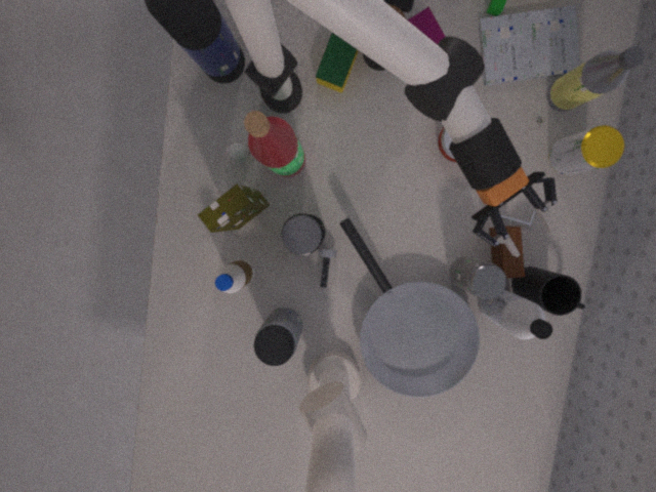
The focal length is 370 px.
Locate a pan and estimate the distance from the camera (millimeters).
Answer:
[415,333], 795 millimeters

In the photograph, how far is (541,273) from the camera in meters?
0.71

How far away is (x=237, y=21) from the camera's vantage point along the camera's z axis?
1.411 feet

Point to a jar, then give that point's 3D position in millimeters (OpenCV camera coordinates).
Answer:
(302, 234), at (-43, -20, 640)

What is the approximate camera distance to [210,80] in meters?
0.77

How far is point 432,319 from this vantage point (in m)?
0.79

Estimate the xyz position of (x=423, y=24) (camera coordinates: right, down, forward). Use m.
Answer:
(0.191, -0.443, 0.748)

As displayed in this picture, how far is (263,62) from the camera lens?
1.782ft

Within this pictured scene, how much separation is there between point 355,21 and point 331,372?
2.008ft

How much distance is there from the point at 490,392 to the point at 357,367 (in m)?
0.29

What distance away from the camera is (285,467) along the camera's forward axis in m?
0.83

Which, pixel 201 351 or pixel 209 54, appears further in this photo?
pixel 201 351

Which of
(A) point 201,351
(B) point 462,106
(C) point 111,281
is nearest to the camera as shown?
(B) point 462,106

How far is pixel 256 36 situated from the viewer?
1.510 feet

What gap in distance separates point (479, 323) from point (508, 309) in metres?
0.14

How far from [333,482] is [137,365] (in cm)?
151.6

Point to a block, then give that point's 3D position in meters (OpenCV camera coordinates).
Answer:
[504, 256], at (0.342, 0.021, 0.724)

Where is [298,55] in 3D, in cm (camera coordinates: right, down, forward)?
(-5.9, -38.6, 76.1)

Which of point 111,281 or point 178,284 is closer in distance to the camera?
point 178,284

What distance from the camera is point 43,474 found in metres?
1.72

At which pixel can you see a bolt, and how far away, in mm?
[326, 263], 767 mm
